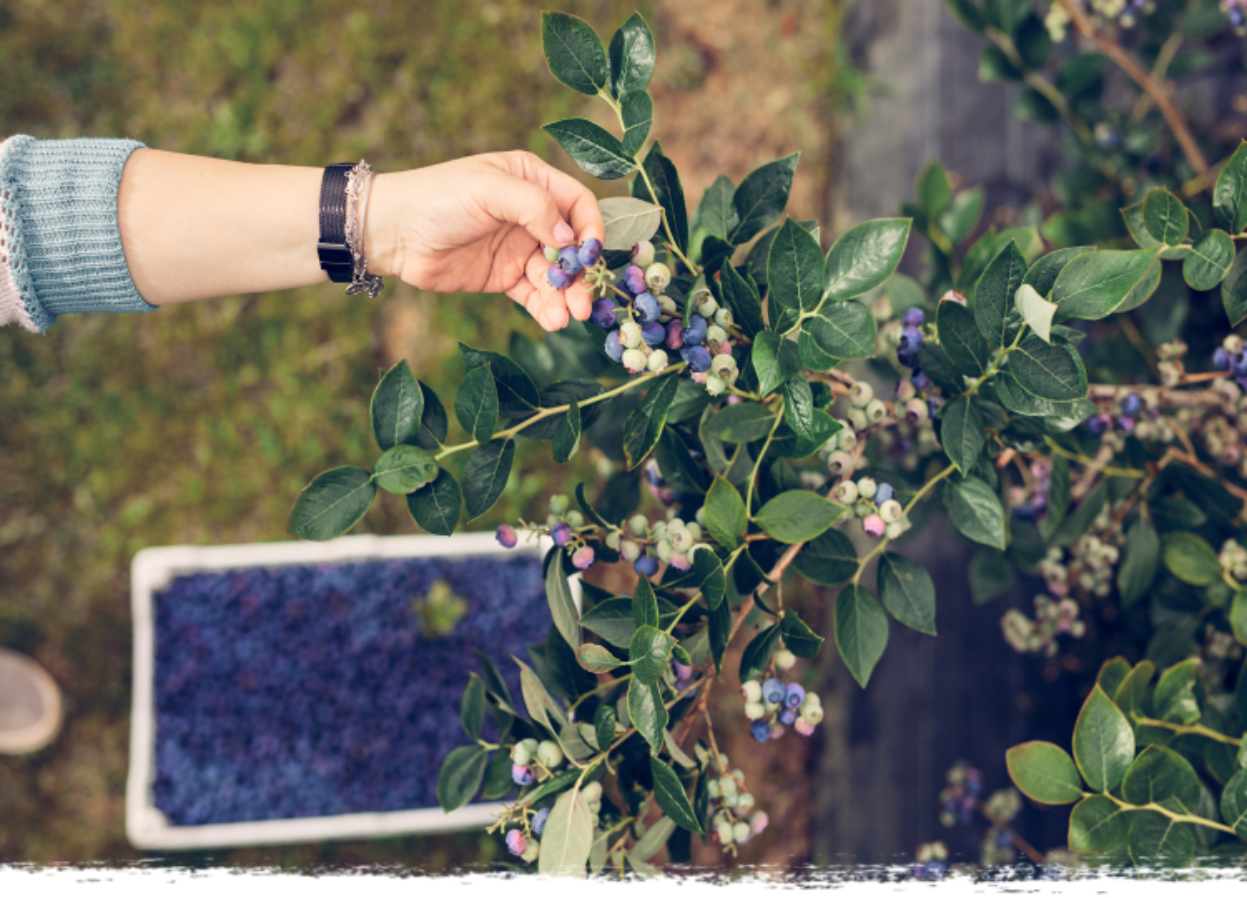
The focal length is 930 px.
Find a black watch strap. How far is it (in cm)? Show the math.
Pixel: (335, 225)
Opposite edges: (335, 163), (336, 283)
Size in the image = √((336 - 335)² + (283 - 163)²) = 120 px
Physical size ≈ 6.6 cm
Distance from the camera = focal length × physical size / size in the image = 930 × 6.6 / 120 = 51.1 cm
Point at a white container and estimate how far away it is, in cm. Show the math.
Pixel: (143, 689)
Opposite edges: (127, 832), (489, 532)
Size in the image = √((489 - 127)² + (832 - 532)²) = 470 px
Physical size ≈ 38.4 cm
Distance from the camera = focal length × physical size / size in the image = 930 × 38.4 / 470 = 76.0 cm
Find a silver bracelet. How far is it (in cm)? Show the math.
Pixel: (358, 230)
Opposite edges: (359, 160), (369, 298)
Size in the image = √((369 - 359)² + (298 - 160)²) = 138 px
Physical size ≈ 7.6 cm
Distance from the camera = focal length × physical size / size in the image = 930 × 7.6 / 138 = 51.2 cm
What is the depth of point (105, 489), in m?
0.929
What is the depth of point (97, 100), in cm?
94.3
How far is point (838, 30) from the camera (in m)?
0.992
